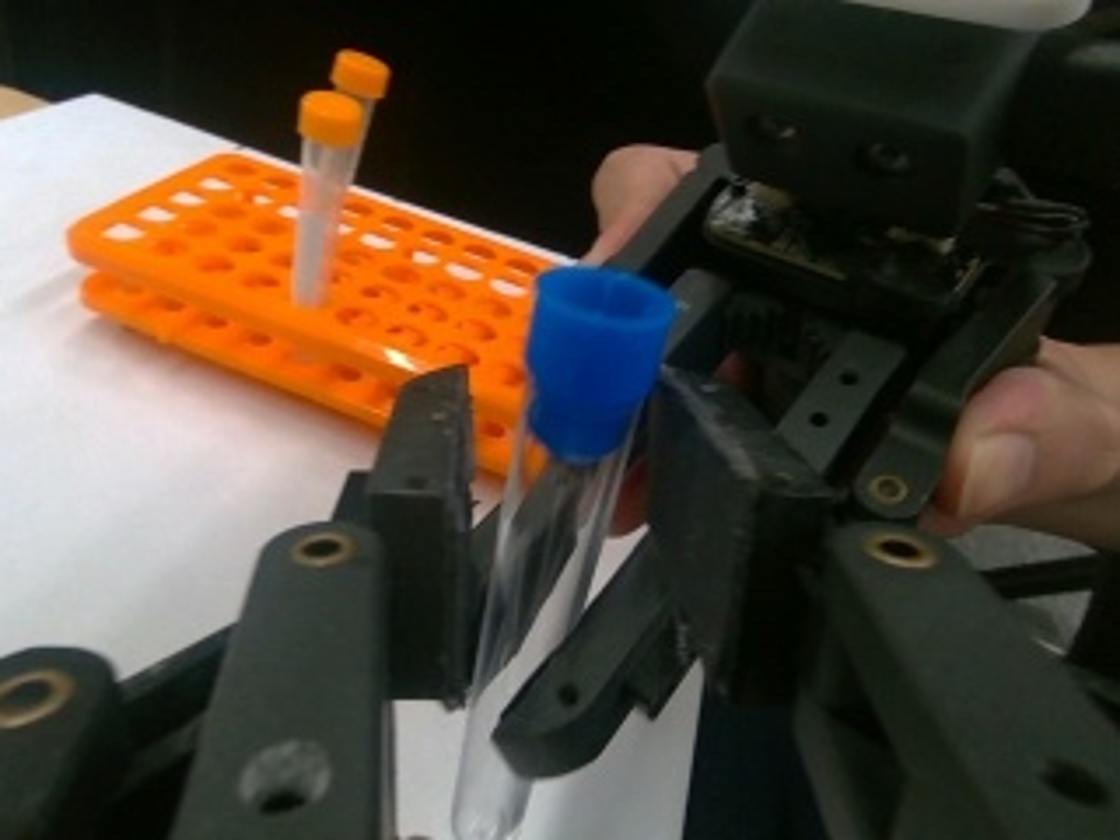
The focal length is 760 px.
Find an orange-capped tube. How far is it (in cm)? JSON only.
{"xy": [330, 113], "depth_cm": 25.5}
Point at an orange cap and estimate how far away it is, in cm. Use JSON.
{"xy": [362, 75], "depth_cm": 29.6}
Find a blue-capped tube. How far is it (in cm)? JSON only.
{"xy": [547, 505], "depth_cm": 10.2}
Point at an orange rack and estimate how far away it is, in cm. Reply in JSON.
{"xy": [187, 246], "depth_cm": 32.8}
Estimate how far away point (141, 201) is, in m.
0.347
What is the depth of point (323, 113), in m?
0.254
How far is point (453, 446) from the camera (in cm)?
9.1
